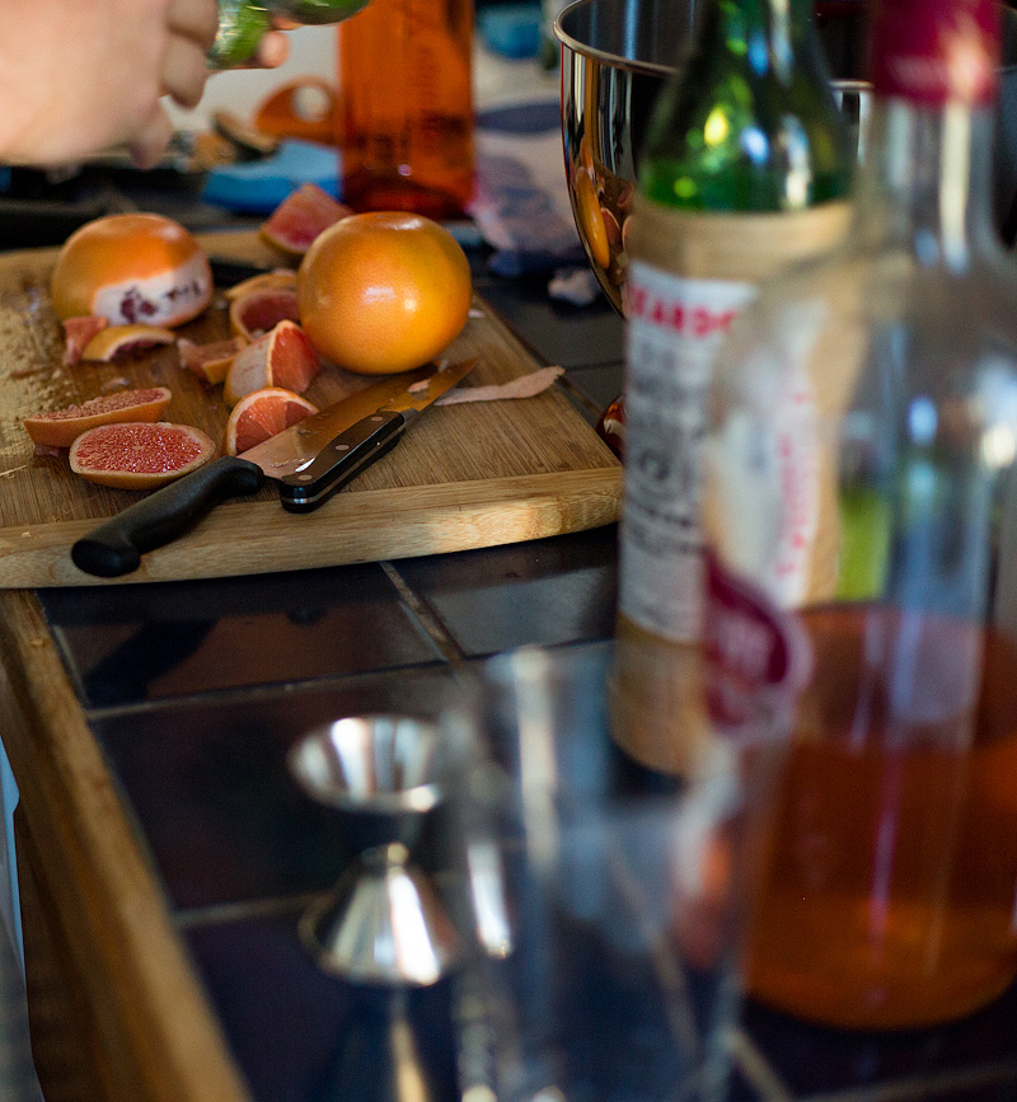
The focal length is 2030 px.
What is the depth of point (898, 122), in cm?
62.8
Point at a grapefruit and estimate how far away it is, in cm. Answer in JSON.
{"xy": [383, 291], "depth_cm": 103.9}
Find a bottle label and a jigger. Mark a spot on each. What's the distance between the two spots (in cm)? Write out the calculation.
Bottle label: at (680, 375), depth ≈ 69.7 cm
Jigger: at (385, 838), depth ≈ 70.0 cm
Offset across the image ≈ 18.8 cm
Depth offset = 70.0 - 69.7 = 0.3 cm
Distance = √(offset across the image² + depth offset²) = √(18.8² + 0.3²) = 18.8 cm
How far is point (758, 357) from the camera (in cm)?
64.3
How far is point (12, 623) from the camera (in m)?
0.874
